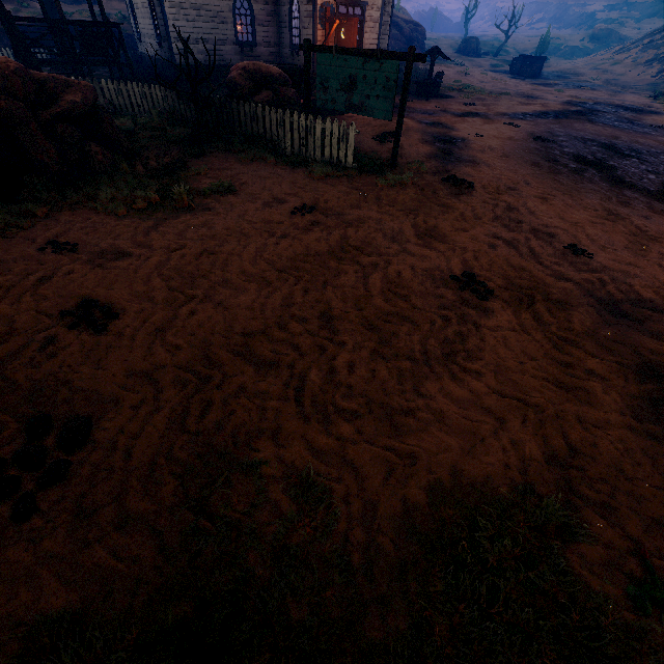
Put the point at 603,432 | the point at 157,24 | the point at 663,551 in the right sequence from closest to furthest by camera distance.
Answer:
the point at 663,551
the point at 603,432
the point at 157,24

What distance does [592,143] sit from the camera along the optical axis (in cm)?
1207

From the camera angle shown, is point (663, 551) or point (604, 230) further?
point (604, 230)

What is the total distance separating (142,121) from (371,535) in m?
13.5

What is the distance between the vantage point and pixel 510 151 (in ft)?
34.4

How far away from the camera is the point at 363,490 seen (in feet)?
8.13

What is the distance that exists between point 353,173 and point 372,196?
1.43m

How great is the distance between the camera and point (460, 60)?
43875mm

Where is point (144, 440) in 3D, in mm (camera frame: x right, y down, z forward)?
(-1504, 871, 2666)

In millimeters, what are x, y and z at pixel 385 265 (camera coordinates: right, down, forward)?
(790, -990, 4910)

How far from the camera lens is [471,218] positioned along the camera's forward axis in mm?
6328

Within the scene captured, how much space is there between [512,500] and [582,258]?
466cm

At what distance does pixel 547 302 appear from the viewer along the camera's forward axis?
438 centimetres

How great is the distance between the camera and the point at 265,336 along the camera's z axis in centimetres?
366

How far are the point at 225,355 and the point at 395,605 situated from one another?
97.3 inches

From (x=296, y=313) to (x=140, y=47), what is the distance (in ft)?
95.2

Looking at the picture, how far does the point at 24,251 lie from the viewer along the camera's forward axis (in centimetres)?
475

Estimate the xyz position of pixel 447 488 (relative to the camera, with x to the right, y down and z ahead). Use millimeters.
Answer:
(868, 1171, 2490)

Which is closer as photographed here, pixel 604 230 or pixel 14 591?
pixel 14 591

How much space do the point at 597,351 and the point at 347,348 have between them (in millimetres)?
2825

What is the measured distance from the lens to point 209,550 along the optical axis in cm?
212

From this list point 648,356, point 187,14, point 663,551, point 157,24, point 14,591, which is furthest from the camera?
point 157,24

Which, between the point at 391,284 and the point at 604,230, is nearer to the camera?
the point at 391,284
